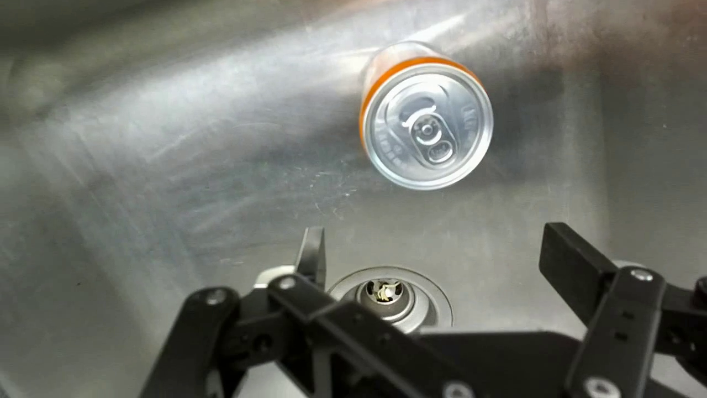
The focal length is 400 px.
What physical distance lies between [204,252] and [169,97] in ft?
0.393

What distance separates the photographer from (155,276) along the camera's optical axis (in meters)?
0.313

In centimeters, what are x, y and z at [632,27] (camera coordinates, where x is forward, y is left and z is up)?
(19.2, -13.1, 7.9)

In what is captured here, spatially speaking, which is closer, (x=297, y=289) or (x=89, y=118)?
(x=297, y=289)

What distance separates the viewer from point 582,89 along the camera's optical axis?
0.798 feet

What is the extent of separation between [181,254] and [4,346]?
117 millimetres

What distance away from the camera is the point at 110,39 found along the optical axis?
24.5cm

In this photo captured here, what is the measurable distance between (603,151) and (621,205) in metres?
0.034

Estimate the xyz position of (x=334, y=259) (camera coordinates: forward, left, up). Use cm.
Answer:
(32.1, 1.8, -5.2)

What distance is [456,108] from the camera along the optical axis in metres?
0.163

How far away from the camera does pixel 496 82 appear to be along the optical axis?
0.259m

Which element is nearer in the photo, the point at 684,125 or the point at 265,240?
the point at 684,125

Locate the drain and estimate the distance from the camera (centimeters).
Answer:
[388,293], 36.6 centimeters

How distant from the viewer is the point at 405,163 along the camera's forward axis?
173mm

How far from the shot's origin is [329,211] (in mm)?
302

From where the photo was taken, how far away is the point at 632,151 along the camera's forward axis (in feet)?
0.714

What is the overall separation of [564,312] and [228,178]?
0.283m
